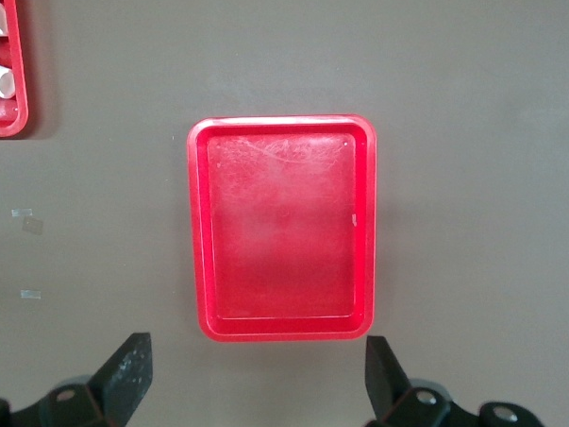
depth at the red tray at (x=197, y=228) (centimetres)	53.2
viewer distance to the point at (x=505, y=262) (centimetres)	56.5
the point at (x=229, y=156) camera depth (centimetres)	54.1
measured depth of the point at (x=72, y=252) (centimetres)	56.9
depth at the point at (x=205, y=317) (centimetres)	55.4
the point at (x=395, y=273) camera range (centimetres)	57.0
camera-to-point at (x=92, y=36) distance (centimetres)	51.6
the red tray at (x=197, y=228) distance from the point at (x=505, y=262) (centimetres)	47.6
